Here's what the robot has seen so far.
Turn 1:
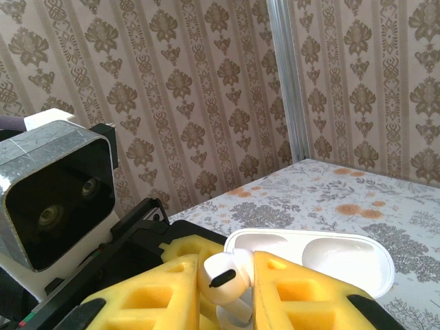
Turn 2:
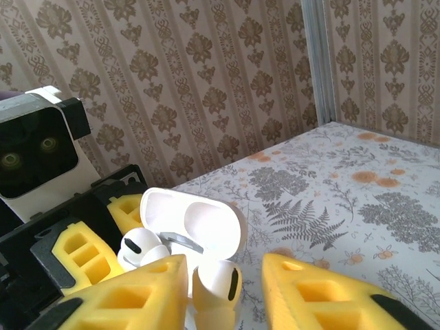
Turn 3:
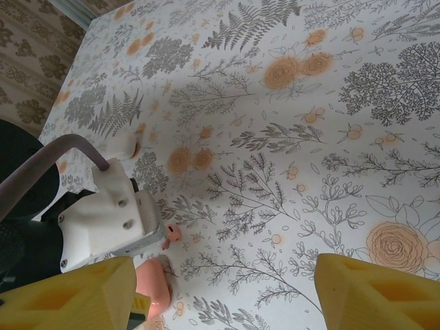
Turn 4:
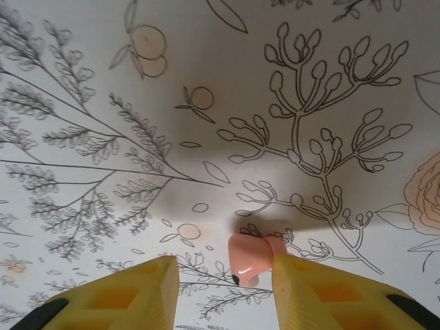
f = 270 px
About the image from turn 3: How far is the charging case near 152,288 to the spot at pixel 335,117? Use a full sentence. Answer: A string stretched from the charging case near 152,288 to the spot at pixel 335,117 would measure 263 mm.
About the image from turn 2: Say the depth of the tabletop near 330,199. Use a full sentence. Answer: The picture puts the tabletop near 330,199 at a depth of 461 mm.
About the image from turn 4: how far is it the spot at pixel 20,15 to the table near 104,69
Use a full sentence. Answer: The straight-line distance between the spot at pixel 20,15 and the table near 104,69 is 24 mm.
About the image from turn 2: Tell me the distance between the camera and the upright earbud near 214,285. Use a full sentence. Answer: The upright earbud near 214,285 sits 88 mm from the camera.
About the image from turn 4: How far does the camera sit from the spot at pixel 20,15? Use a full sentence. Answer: From the lens, the spot at pixel 20,15 is about 71 mm away.
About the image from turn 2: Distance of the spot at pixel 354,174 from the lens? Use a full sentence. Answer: The picture puts the spot at pixel 354,174 at a depth of 507 mm.
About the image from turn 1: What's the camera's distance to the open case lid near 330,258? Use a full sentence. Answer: The open case lid near 330,258 appears at a camera distance of 96 mm.
